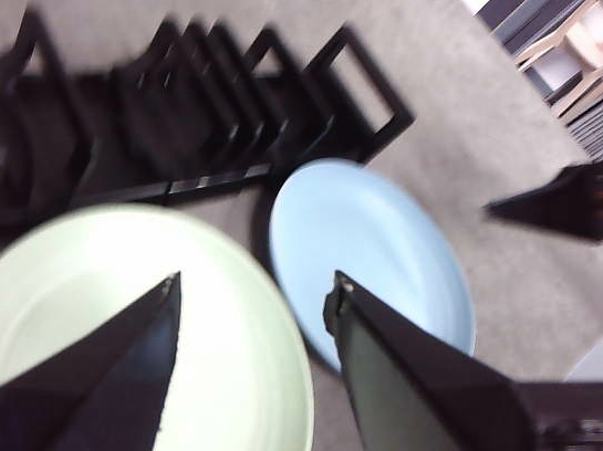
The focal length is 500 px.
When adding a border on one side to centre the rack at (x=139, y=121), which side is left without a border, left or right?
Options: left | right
right
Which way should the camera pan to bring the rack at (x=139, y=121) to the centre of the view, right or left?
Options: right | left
left
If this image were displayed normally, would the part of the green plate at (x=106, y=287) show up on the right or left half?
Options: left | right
left
